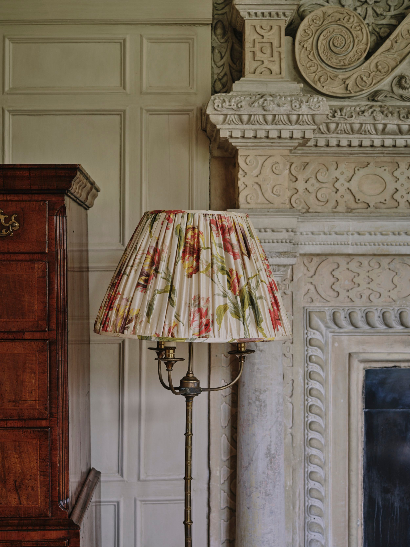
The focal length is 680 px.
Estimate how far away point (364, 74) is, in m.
2.261
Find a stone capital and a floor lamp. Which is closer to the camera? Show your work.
Stone capital: at (263, 120), depth ≈ 211.4 cm
Floor lamp: at (192, 297), depth ≈ 165.3 cm
Depths: 165.3 < 211.4
Closer: floor lamp
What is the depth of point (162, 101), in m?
2.289
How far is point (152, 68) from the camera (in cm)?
229.3
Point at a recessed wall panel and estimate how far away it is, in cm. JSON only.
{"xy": [76, 149], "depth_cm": 228.8}
